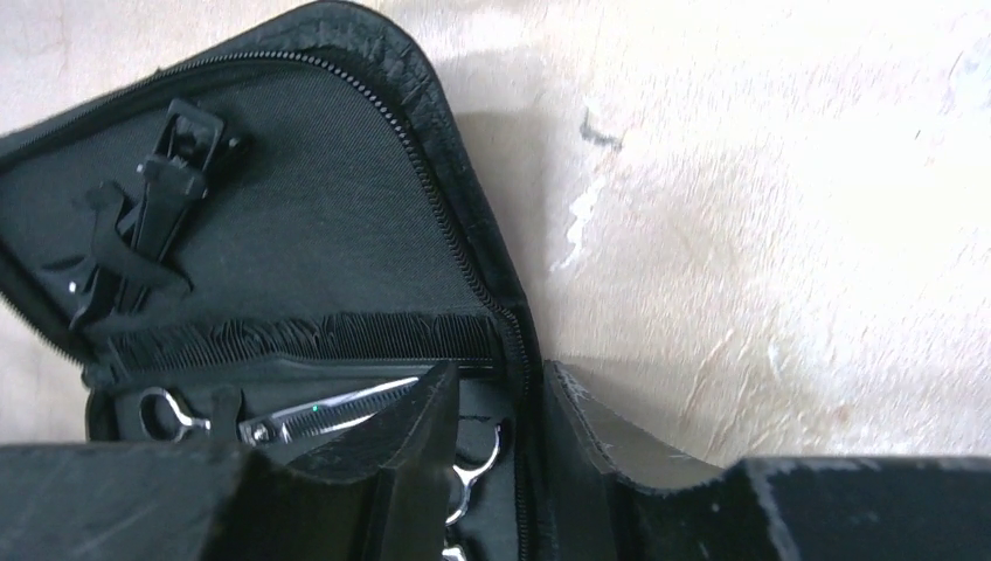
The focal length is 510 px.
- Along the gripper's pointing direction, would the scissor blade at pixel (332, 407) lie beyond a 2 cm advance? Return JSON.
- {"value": false}
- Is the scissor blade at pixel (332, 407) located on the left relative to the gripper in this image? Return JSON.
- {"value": true}
